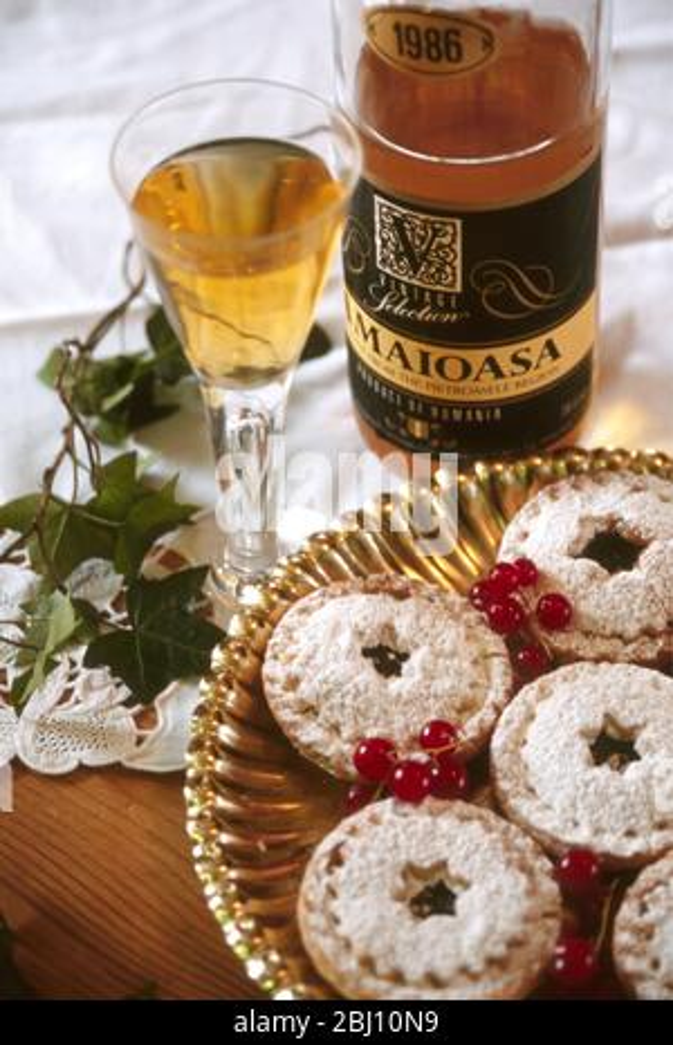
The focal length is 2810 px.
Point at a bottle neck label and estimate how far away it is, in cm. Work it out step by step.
Position in the image: (474, 317)
Edge pixels: (371, 424), (600, 160)
Apparent size = √((600 − 371)² + (424 − 160)²) = 349 px
Real size ≈ 10.5 cm
Distance = focal length × real size ÷ apparent size = 2810 × 10.5 ÷ 349 = 84.5 cm
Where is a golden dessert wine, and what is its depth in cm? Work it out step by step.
Position in the image: (241, 252)
Edge pixels: (238, 140), (245, 386)
Apparent size = √((245 − 238)² + (386 − 140)²) = 246 px
Real size ≈ 6.9 cm
Distance = focal length × real size ÷ apparent size = 2810 × 6.9 ÷ 246 = 78.8 cm
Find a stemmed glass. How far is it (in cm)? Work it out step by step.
Position in the image: (238, 265)
Edge pixels: (234, 81), (243, 593)
Apparent size = √((243 − 234)² + (593 − 81)²) = 512 px
Real size ≈ 14.6 cm
Distance = focal length × real size ÷ apparent size = 2810 × 14.6 ÷ 512 = 80.1 cm
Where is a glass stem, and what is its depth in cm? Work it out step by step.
Position in the image: (247, 478)
Edge pixels: (238, 597), (247, 391)
Apparent size = √((247 − 238)² + (597 − 391)²) = 206 px
Real size ≈ 6.3 cm
Distance = focal length × real size ÷ apparent size = 2810 × 6.3 ÷ 206 = 85.9 cm
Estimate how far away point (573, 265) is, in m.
0.84
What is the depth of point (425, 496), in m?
0.86
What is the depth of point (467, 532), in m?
0.86
